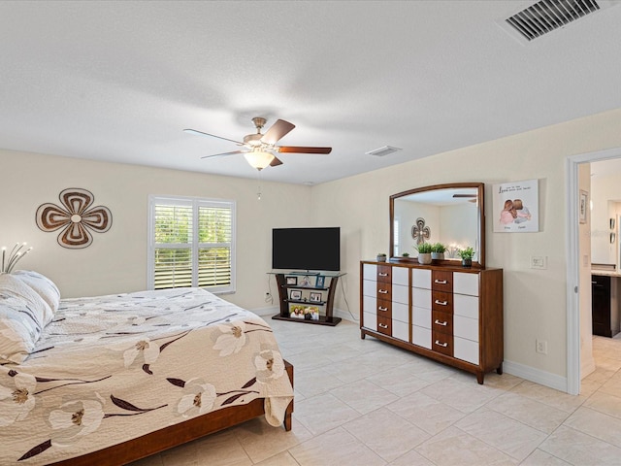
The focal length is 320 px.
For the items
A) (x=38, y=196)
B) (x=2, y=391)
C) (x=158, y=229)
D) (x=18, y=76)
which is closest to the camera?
(x=2, y=391)

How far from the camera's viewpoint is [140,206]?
461 centimetres

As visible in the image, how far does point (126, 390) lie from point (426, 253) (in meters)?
3.23

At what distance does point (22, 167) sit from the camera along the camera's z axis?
12.6 ft

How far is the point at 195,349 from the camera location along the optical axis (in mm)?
2074

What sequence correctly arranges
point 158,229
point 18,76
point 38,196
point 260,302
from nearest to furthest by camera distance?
point 18,76
point 38,196
point 158,229
point 260,302

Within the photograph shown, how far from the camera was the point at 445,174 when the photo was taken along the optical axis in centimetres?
389

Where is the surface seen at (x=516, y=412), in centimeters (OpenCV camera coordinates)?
(165, 143, 254)

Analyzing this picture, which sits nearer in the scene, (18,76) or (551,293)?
(18,76)

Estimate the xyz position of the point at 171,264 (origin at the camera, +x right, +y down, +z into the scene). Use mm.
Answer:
(-2138, 484, 4875)

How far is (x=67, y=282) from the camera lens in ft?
13.4

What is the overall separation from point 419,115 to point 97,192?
4.13 metres

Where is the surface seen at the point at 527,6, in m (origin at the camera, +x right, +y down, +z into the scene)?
(1.01, -1.05, 1.47)

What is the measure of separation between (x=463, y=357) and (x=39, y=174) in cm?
531

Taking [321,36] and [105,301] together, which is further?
[105,301]

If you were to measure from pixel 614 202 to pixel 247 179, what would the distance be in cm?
591

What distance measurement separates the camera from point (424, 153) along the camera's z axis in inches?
156

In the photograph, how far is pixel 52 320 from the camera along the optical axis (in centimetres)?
244

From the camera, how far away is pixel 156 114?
2.70 metres

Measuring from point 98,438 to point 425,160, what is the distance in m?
4.13

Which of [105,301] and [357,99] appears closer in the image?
[357,99]

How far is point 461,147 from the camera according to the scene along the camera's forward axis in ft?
12.0

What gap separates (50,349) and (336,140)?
2915 millimetres
